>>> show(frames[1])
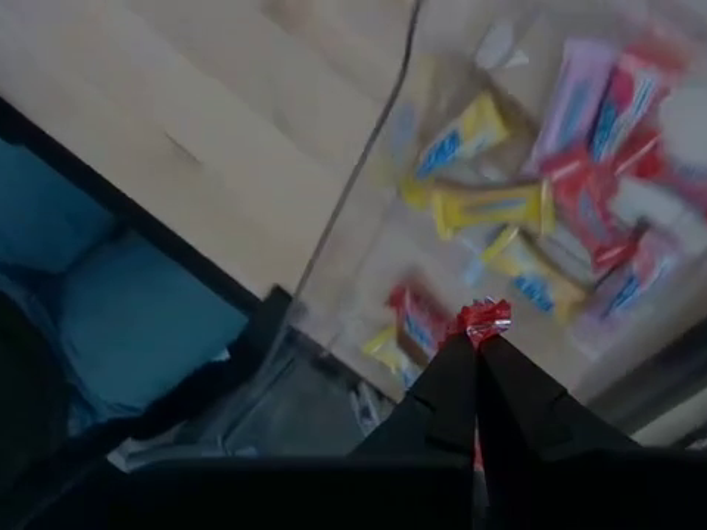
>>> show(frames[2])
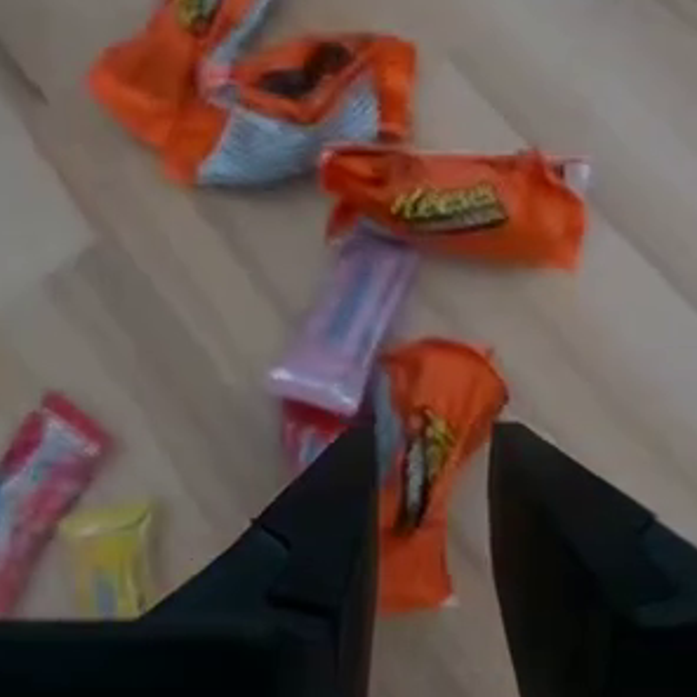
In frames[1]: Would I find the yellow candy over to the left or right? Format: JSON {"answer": "right"}
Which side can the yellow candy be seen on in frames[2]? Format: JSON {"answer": "left"}
